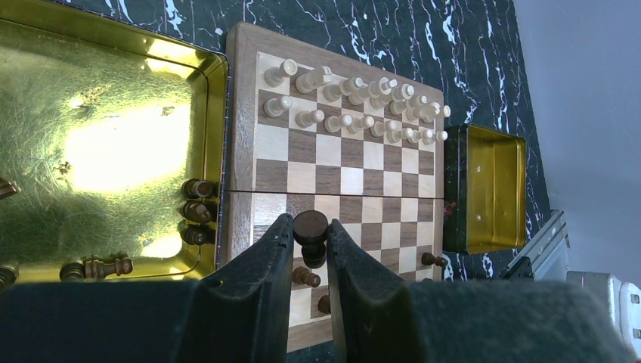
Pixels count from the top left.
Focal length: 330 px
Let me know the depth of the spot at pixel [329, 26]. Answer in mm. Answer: I'd estimate 356 millimeters.
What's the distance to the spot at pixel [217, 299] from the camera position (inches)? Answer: The spot at pixel [217, 299] sits about 1.5 inches away.
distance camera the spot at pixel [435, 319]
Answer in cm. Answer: Around 3.1 centimeters.
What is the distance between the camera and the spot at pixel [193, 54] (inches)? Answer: Roughly 9.1 inches from the viewpoint.
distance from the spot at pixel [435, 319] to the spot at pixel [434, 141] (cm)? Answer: Around 41.7 centimeters.
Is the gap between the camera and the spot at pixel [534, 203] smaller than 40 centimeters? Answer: no
